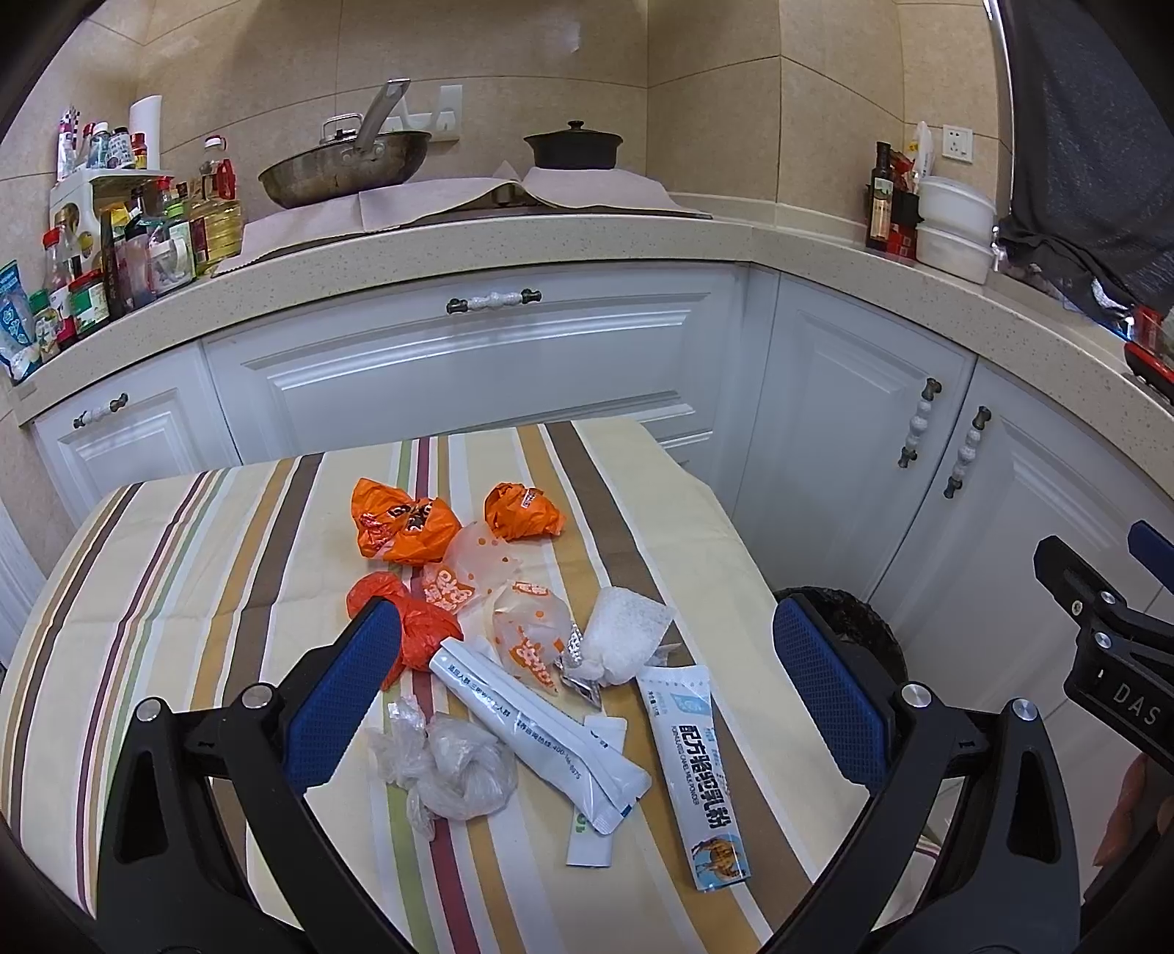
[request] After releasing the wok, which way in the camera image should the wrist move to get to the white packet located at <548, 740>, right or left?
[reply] right
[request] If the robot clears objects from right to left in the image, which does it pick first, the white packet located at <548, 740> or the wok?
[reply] the white packet
